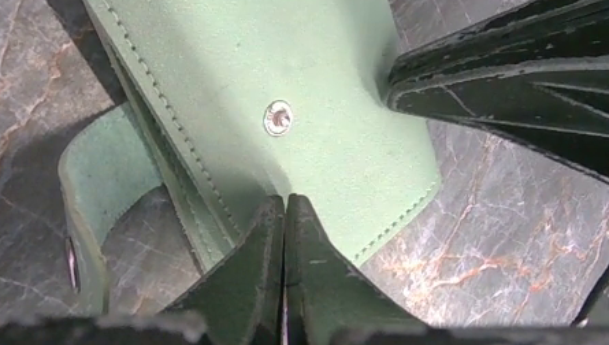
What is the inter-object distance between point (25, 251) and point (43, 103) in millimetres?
32

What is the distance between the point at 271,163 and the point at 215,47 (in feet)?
0.109

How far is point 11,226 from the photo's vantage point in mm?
124

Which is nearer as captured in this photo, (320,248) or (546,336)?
(546,336)

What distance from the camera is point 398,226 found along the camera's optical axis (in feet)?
0.594

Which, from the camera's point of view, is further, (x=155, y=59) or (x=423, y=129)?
(x=423, y=129)

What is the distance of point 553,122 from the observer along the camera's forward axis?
15.5 cm

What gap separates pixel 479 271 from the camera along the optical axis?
9.24 inches

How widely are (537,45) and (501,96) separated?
0.71 inches

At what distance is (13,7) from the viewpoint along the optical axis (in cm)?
11.6

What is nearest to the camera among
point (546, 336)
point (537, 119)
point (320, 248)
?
point (546, 336)

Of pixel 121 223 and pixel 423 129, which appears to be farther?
pixel 423 129

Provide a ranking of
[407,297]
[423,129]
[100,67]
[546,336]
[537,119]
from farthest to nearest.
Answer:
[407,297], [423,129], [537,119], [100,67], [546,336]

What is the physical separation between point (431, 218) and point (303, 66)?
0.293ft

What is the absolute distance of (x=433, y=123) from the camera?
0.203 m

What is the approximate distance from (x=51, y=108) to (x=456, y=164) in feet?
0.466

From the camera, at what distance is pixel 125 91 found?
134mm

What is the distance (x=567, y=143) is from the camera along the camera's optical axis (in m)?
0.159

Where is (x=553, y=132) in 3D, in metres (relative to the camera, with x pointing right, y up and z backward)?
(0.066, 0.011, -0.158)

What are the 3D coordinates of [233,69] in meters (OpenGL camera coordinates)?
(-0.016, 0.024, -0.135)

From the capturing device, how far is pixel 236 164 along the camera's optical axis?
14.2cm

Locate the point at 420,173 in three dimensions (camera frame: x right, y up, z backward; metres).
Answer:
(0.036, 0.000, -0.183)

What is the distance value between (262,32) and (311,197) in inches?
1.82
